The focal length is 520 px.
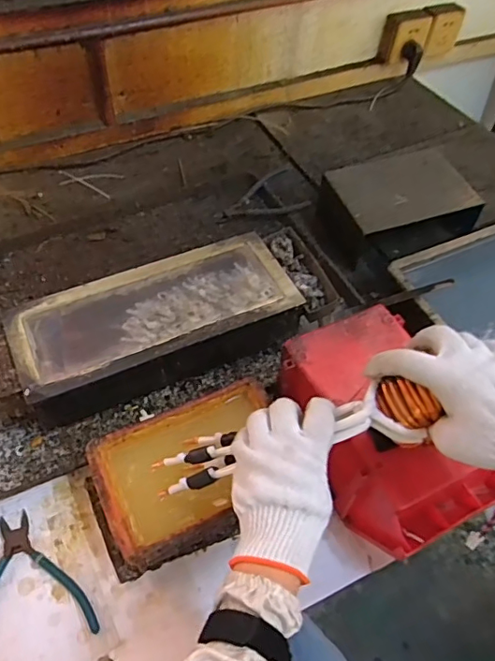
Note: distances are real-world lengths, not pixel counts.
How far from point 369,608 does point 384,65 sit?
4.128ft

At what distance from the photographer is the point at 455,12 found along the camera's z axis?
1.156 metres

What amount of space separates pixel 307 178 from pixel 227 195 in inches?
7.04

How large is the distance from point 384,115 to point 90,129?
610 mm

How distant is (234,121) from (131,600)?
2.916ft

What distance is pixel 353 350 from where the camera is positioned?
0.570 metres

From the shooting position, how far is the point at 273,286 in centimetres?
66.2

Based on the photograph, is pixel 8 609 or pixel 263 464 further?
pixel 8 609

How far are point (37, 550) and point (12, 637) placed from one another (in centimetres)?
7.8

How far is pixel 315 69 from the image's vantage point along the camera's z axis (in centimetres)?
110.9

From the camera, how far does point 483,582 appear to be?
132.9 centimetres

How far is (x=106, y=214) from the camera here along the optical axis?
84.4 cm

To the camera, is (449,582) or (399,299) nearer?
(399,299)

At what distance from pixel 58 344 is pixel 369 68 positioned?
3.146 ft

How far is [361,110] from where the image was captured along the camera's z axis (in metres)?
1.128

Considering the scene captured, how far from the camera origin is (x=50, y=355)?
0.581m

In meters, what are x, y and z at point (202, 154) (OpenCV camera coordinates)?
(-0.085, -0.331, 0.990)

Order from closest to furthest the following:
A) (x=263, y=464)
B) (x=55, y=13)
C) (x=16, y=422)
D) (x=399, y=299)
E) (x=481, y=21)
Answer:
1. (x=263, y=464)
2. (x=16, y=422)
3. (x=399, y=299)
4. (x=55, y=13)
5. (x=481, y=21)

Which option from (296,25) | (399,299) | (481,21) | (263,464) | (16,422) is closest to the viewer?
(263,464)

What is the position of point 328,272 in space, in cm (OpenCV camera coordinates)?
(11.8, -8.3, 76.4)

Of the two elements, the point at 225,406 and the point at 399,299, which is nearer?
the point at 225,406

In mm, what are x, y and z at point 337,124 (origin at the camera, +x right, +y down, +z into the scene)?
(186, -426, 1098)

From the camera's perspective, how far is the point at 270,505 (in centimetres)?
41.2
